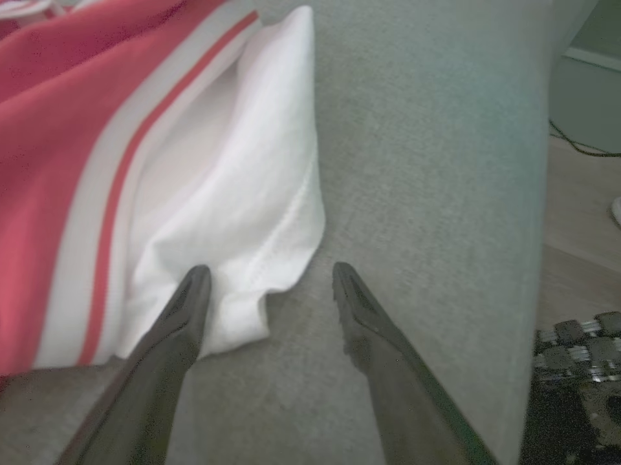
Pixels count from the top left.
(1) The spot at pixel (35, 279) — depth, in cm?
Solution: 7.8
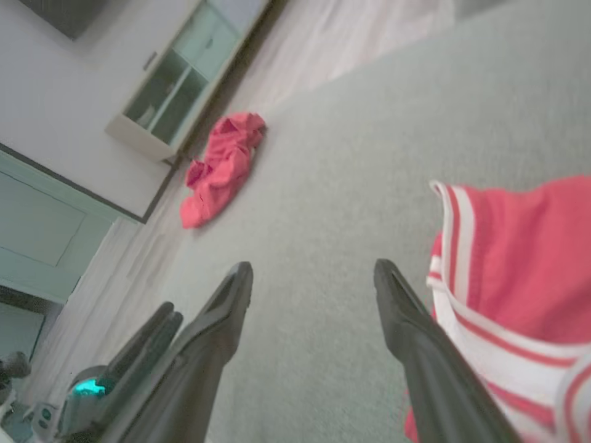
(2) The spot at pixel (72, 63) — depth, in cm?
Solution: 177.3
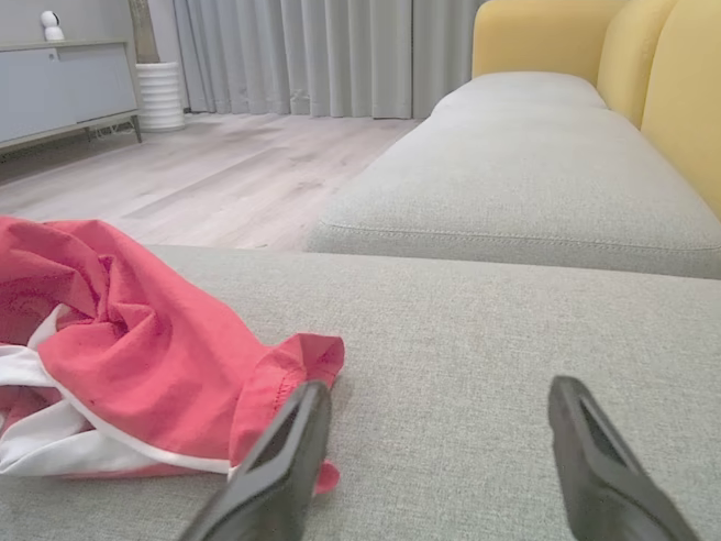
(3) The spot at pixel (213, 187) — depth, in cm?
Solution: 229.8
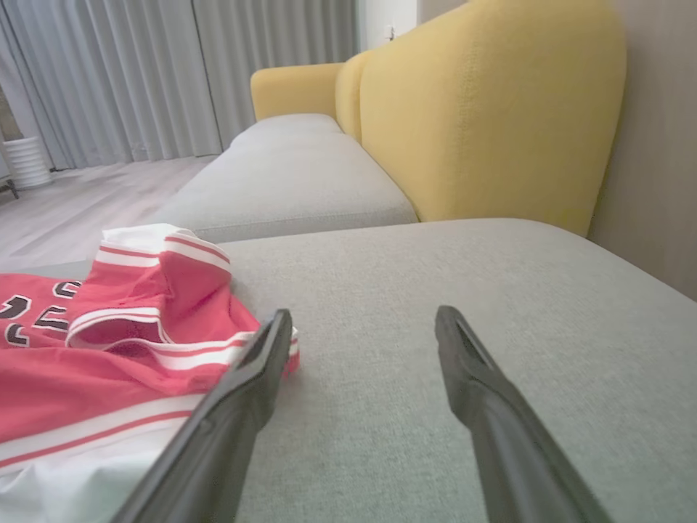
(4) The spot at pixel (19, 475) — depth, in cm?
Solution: 17.6
